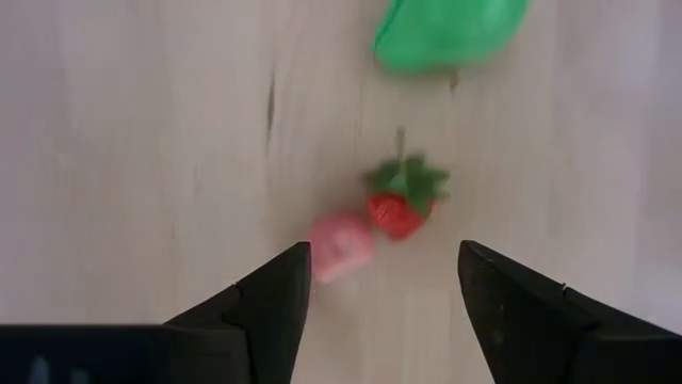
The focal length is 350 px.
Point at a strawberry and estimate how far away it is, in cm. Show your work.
Location: (406, 182)
Edge pixels: (377, 168), (431, 211)
Span in pixels = √((431 - 377)² + (211 - 168)²) = 69 px
Real span ≈ 3.2 cm
Depth = focal length × real span / span in pixels = 350 × 3.2 / 69 = 16.2 cm
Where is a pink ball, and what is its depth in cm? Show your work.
Location: (342, 240)
Edge pixels: (339, 212), (344, 273)
Span in pixels = √((344 - 339)² + (273 - 212)²) = 61 px
Real span ≈ 2.8 cm
Depth = focal length × real span / span in pixels = 350 × 2.8 / 61 = 16.1 cm
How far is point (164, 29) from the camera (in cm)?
15.6
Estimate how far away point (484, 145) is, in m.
0.166
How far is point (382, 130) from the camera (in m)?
0.164
